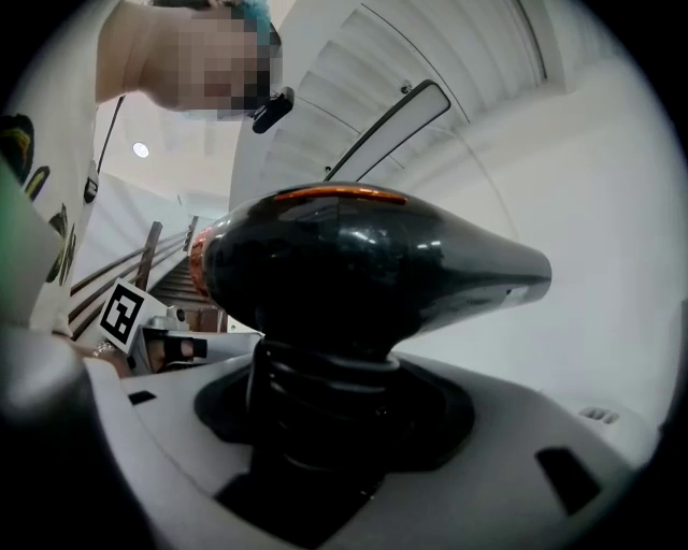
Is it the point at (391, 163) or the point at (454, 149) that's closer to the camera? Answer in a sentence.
Between the point at (391, 163) and the point at (454, 149), the one closer to the camera is the point at (454, 149).
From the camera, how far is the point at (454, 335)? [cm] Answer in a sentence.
The distance from the camera to the point at (454, 335) is 84 centimetres.
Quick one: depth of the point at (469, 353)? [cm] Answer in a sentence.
The point at (469, 353) lies at roughly 74 centimetres from the camera.
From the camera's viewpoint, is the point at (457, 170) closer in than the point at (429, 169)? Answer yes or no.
Yes
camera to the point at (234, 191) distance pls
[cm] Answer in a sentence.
The camera sees the point at (234, 191) at a depth of 122 centimetres.
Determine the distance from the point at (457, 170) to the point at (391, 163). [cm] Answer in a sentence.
In the real scene, the point at (457, 170) and the point at (391, 163) are separated by 61 centimetres, point to point.
